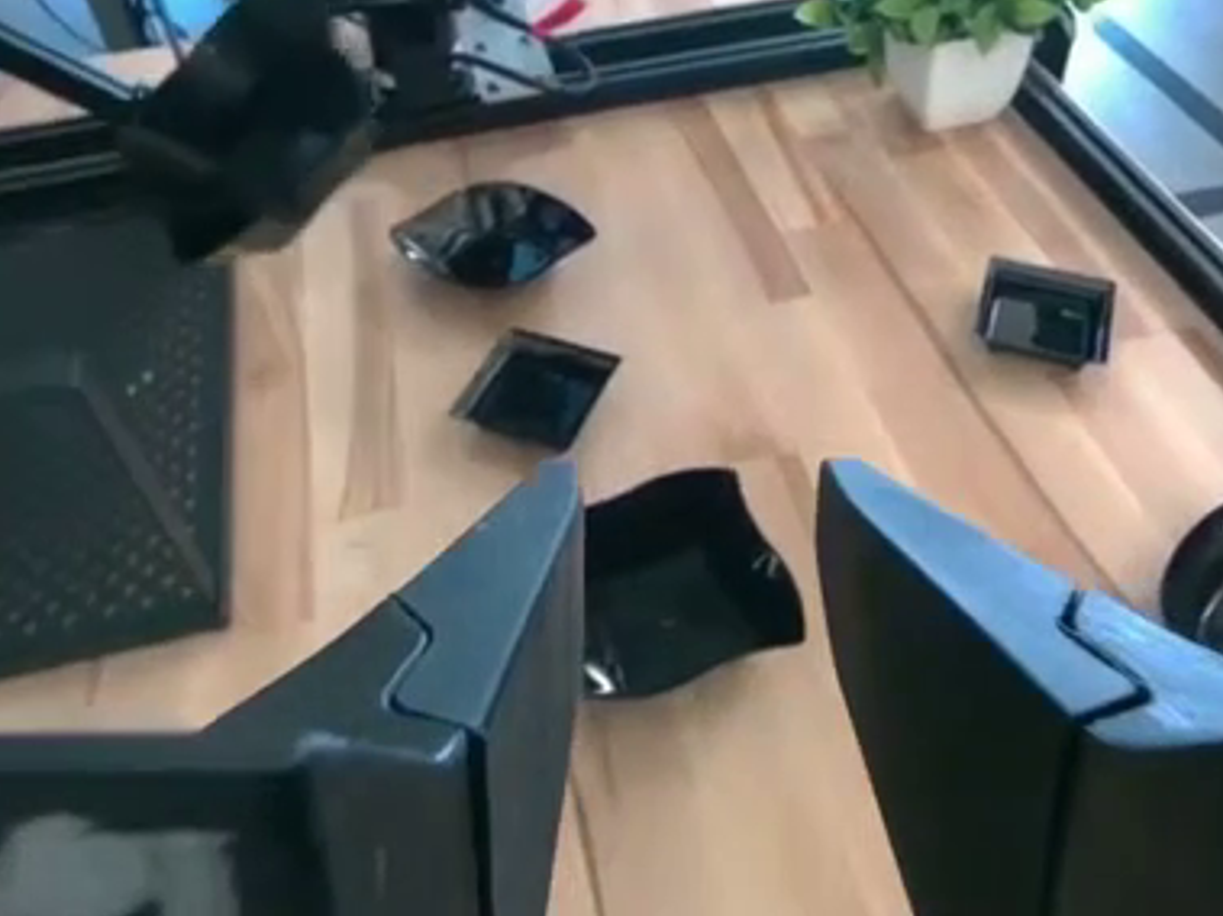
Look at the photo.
Tell me how wide the glossy black square mini plate seen at column 534, row 395 is. 58 millimeters
what depth is the glossy black square mini plate seen at column 534, row 395 at 500 millimeters
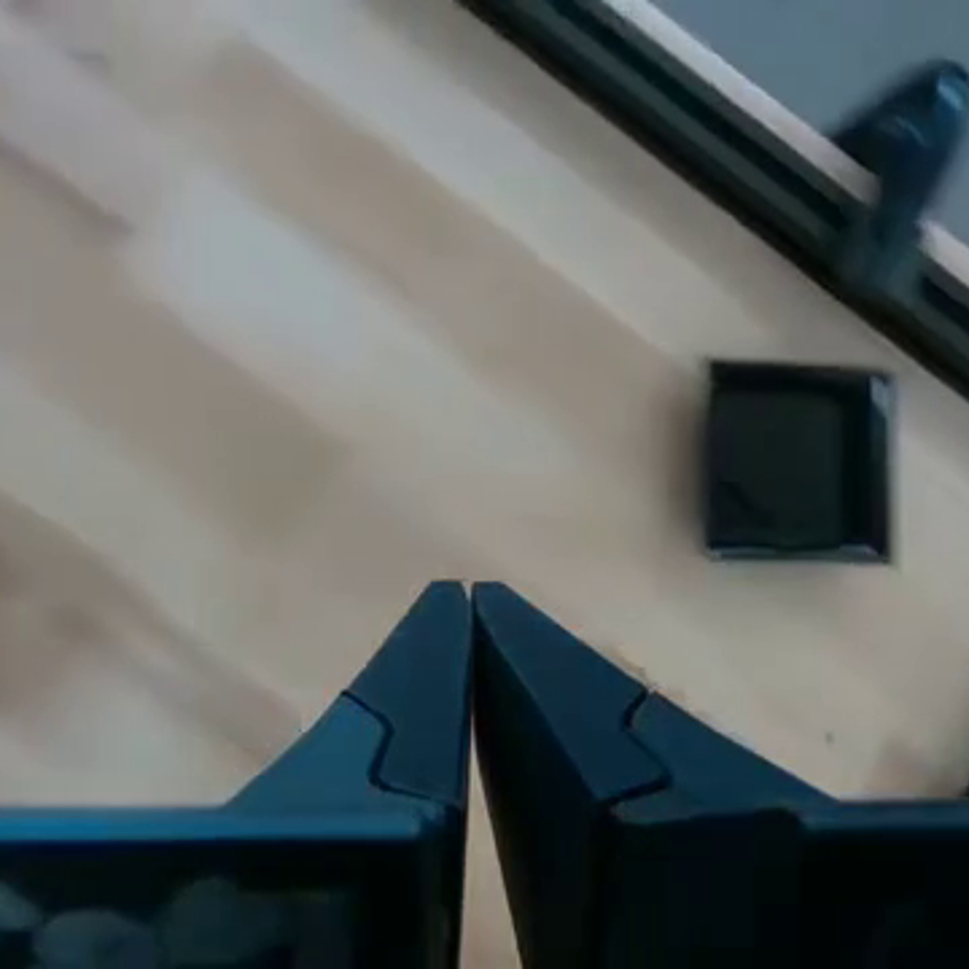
Tell me how wide the small black dish seen at column 800, row 418 is. 56 millimeters
what depth is the small black dish seen at column 800, row 418 at 283 millimeters
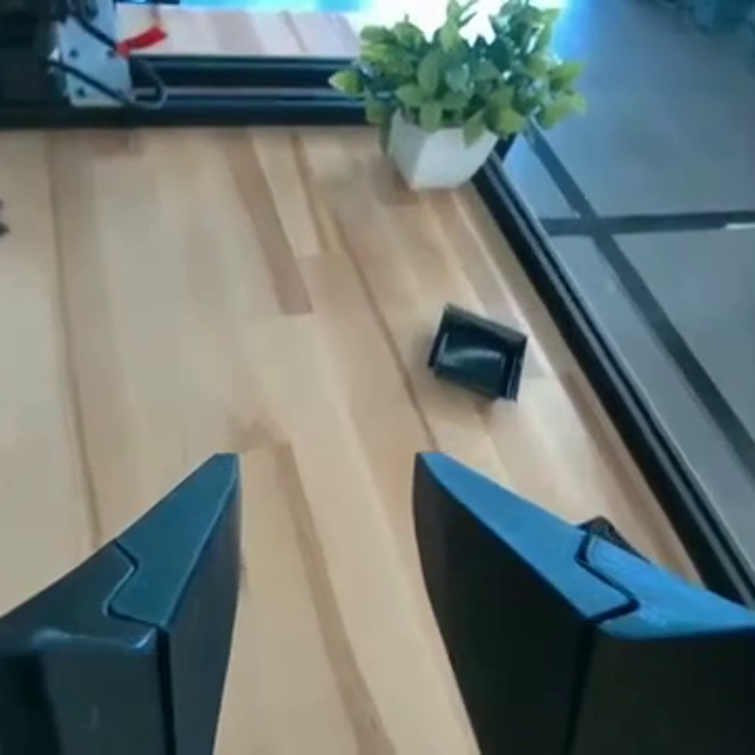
what depth is the small black dish seen at column 479, row 347 at 473 millimeters
